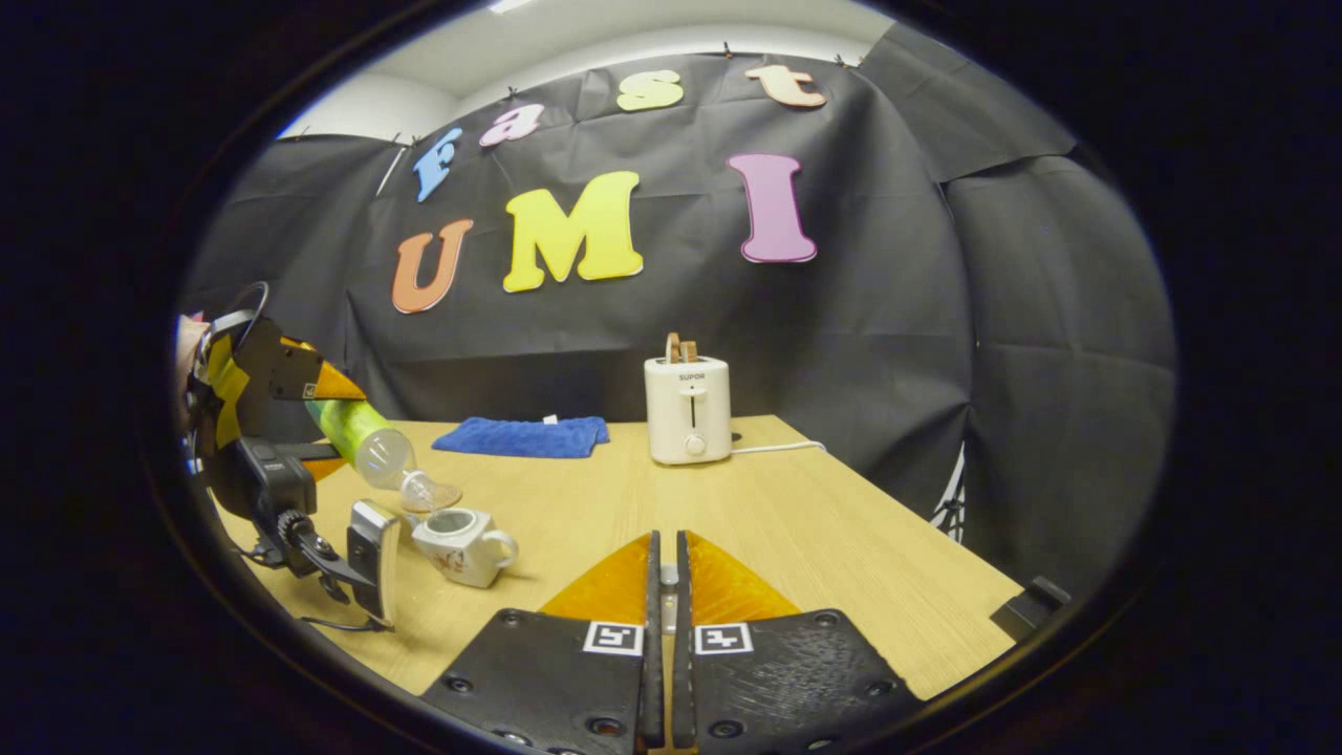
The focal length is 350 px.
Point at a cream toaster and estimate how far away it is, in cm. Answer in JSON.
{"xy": [688, 409], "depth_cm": 49.9}
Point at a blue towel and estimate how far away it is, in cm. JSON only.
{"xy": [522, 435], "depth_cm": 66.1}
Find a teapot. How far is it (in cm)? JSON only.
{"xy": [461, 543], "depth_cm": 19.9}
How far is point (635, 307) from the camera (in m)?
0.734
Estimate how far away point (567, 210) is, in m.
0.705
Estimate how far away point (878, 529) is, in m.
0.277
